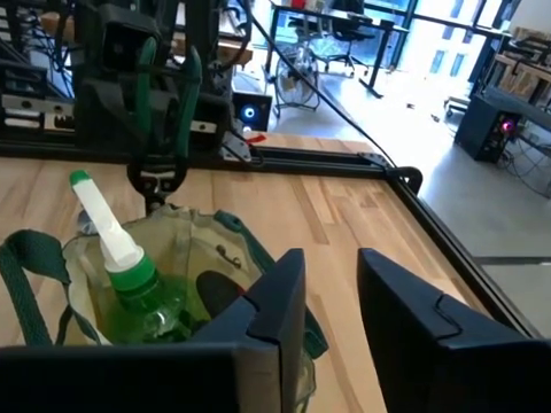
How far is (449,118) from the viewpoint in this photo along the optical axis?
3862mm

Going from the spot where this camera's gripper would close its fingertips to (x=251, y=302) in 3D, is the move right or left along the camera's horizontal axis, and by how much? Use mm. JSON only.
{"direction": "left", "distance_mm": 23}

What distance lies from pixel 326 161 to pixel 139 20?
0.476 m

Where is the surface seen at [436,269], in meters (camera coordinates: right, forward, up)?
(0.238, 0.536, -0.092)

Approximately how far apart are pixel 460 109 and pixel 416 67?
1001 millimetres

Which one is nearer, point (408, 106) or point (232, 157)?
point (232, 157)

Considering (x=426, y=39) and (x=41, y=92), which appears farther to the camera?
(x=426, y=39)

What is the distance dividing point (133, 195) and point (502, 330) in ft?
1.845

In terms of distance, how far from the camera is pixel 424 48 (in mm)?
4395

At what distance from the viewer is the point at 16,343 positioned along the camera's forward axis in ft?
1.155

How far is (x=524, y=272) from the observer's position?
1963 mm

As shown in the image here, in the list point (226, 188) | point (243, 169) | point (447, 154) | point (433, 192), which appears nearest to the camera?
point (226, 188)

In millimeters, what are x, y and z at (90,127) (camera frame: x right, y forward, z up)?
(-144, 302, 62)

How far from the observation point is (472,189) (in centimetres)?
269.9

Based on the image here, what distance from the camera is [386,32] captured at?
3991 mm

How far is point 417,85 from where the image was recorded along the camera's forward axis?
175.13 inches

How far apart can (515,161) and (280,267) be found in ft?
12.092

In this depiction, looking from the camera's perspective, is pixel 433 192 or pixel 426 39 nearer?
pixel 433 192

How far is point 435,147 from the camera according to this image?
326.0 cm

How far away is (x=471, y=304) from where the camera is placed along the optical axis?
18.99 inches

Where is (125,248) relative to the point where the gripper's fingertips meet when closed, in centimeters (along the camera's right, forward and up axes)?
(-11.3, 13.6, -0.9)

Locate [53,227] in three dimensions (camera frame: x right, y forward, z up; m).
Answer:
(-0.275, 0.484, -0.026)

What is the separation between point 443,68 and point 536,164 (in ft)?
6.560

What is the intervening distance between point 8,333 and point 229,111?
291 millimetres

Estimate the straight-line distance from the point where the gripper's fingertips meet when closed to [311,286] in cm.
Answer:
37.2

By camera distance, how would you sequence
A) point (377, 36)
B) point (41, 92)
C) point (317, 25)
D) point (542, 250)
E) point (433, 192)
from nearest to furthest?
point (41, 92)
point (542, 250)
point (433, 192)
point (317, 25)
point (377, 36)

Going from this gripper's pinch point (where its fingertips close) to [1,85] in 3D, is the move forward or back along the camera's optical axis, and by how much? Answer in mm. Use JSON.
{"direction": "forward", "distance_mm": 176}
